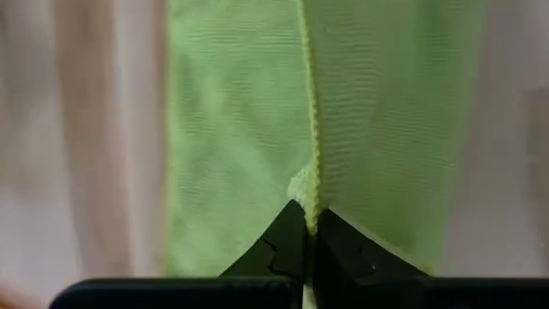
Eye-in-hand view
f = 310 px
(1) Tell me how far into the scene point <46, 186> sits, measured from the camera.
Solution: 212 mm
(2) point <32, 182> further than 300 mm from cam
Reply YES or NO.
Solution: NO
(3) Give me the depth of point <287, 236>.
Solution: 75 mm
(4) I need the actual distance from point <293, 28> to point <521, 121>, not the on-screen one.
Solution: 126 mm
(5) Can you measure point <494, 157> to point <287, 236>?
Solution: 137 mm
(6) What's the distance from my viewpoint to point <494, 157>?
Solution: 155 mm
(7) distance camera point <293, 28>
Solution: 168 mm
